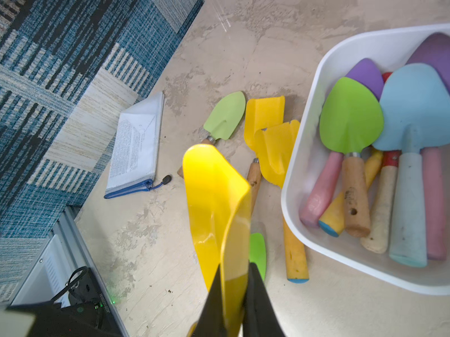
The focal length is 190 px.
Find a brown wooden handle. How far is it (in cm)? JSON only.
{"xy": [355, 188], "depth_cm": 19.4}
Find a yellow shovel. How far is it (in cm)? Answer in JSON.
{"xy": [274, 139], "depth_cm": 29.0}
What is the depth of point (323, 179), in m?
0.242
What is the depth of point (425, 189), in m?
0.186
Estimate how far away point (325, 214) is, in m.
0.218
